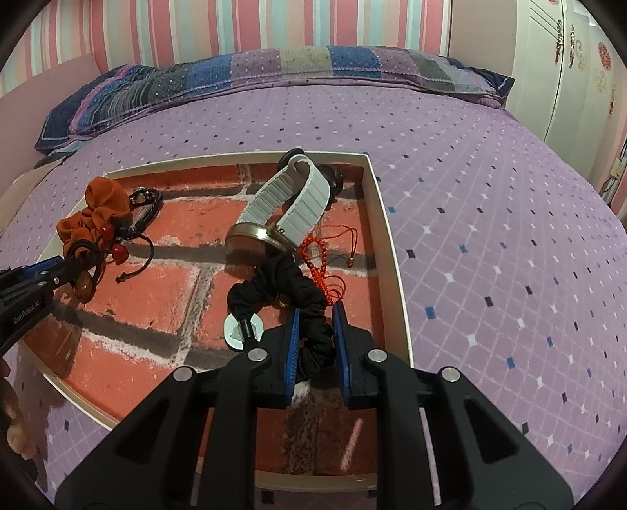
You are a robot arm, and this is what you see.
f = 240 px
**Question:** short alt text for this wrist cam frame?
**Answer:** Gripper over a tray of accessories on a bed

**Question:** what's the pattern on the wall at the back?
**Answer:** It has vertical stripes in pink, cream and teal tones.

**Question:** Of the two, point (x=445, y=417) and point (x=242, y=236), which is closest to the camera?
**Answer:** Point (x=445, y=417), it seems.

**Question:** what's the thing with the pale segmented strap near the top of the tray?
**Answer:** a wristwatch

**Question:** Okay, the black scrunchie seen at (x=288, y=288) versus point (x=268, y=374): which one's closer to the camera?
**Answer:** Closer: point (x=268, y=374)

